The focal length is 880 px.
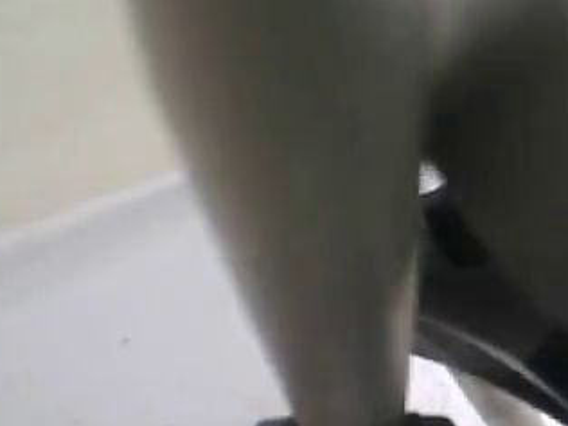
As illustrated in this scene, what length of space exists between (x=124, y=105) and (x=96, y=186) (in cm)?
4.2

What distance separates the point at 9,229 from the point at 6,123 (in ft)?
0.144

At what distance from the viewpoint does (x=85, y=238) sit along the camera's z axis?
0.285m

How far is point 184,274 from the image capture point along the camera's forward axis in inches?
11.53

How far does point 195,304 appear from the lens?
288 mm

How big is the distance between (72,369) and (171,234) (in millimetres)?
61

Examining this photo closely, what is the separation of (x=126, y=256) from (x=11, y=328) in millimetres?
44

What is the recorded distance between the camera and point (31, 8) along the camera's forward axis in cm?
34.0

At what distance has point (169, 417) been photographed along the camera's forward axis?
10.24 inches

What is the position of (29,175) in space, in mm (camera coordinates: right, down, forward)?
(-82, -12, 294)

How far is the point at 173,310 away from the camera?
0.928ft

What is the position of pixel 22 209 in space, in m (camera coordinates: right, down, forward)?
(-0.082, -0.001, 0.285)

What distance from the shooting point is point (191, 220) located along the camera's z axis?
0.307 meters

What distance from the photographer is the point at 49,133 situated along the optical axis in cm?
30.8

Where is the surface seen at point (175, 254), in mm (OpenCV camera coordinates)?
(-36, 14, 296)

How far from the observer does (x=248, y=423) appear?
0.270 m

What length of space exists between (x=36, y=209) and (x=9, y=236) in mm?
16
